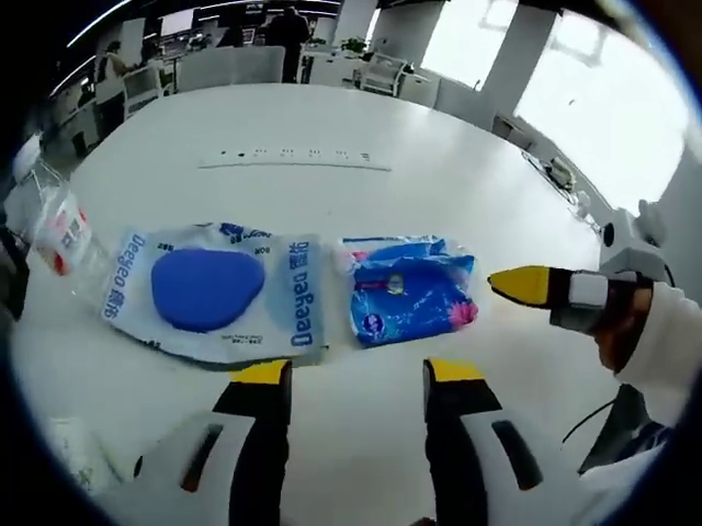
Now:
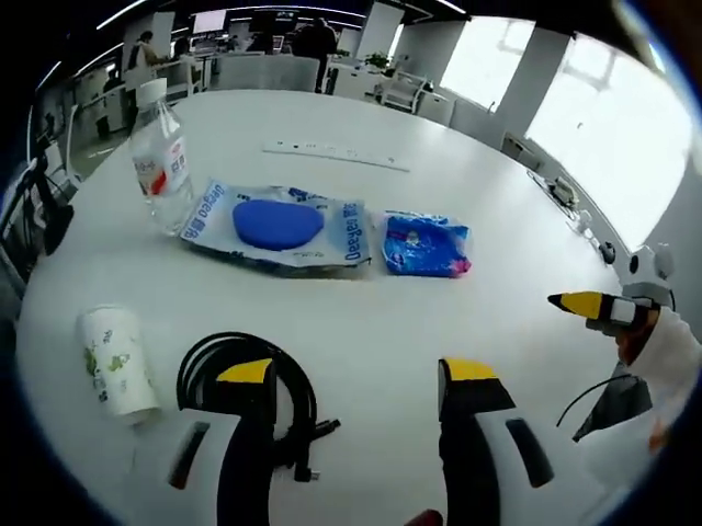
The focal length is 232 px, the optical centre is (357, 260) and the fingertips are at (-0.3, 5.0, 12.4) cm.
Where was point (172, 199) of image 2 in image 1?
[81, 272]
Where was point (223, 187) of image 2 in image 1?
[142, 237]
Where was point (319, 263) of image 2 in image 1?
[255, 356]
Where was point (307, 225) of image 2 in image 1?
[241, 285]
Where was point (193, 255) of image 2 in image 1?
[120, 339]
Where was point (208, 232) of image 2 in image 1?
[128, 308]
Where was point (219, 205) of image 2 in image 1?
[138, 264]
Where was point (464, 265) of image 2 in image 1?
[469, 312]
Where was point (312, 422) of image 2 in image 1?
out of view
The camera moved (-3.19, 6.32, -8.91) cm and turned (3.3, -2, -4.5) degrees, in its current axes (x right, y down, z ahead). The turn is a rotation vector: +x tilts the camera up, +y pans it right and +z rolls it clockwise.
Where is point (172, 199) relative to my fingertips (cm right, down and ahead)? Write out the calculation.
Match in image 1: (81, 272)
Lens distortion: too large to triangulate
Depth ≈ 17.4 cm
Right of the camera ≈ -18.8 cm
Down from the camera ≈ -6.1 cm
Offset = (right, down, depth) - fingertips = (-18.8, -6.1, 17.4) - (-0.3, 5.0, 12.4) = (-18.5, -11.1, 5.0) cm
Between the fingers? no
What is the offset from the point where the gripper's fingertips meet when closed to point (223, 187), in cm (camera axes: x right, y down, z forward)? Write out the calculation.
Match in image 1: (142, 237)
Lens distortion: too large to triangulate
Depth ≈ 25.5 cm
Right of the camera ≈ -17.5 cm
Down from the camera ≈ -9.4 cm
Offset = (right, down, depth) - fingertips = (-17.5, -9.4, 25.5) - (-0.3, 5.0, 12.4) = (-17.2, -14.4, 13.1) cm
Between the fingers? no
